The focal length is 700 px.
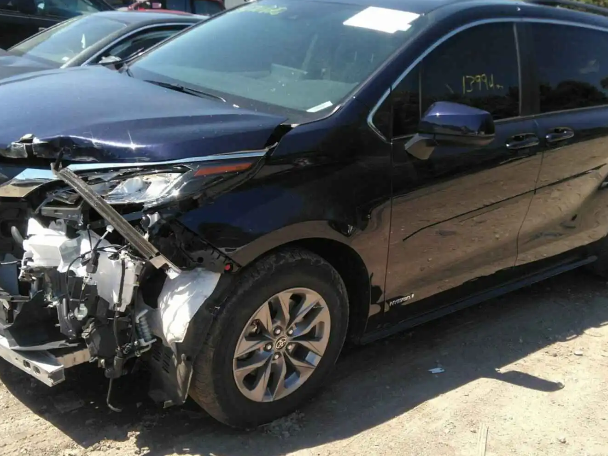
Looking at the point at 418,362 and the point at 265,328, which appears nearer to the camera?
the point at 265,328

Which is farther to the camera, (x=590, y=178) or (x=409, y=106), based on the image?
(x=590, y=178)

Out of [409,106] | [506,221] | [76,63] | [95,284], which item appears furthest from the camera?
[76,63]

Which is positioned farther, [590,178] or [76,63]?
[76,63]

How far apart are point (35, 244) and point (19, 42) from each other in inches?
258

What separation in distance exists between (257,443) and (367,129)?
152 centimetres

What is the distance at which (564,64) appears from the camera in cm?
439

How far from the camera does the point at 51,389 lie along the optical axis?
11.2 ft

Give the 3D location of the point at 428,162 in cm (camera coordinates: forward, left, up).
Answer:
(353, -62, 33)

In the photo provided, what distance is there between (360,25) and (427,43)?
402mm

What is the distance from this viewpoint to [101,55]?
244 inches

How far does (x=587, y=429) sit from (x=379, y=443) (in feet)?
3.81

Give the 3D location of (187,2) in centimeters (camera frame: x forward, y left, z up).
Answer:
(1679, 277, 538)

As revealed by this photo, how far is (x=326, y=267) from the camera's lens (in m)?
3.17

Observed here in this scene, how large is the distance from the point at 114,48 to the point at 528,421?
4.73 m

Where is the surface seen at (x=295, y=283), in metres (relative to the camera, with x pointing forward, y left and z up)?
(3.05, 0.03, -0.24)

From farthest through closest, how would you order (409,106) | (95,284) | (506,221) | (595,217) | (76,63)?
(76,63) → (595,217) → (506,221) → (409,106) → (95,284)

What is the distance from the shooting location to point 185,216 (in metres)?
2.69

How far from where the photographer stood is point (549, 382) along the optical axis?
13.2ft

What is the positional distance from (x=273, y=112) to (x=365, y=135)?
0.44 metres

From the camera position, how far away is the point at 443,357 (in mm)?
4128

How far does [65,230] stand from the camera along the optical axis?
291 centimetres

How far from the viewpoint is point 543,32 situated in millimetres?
4290
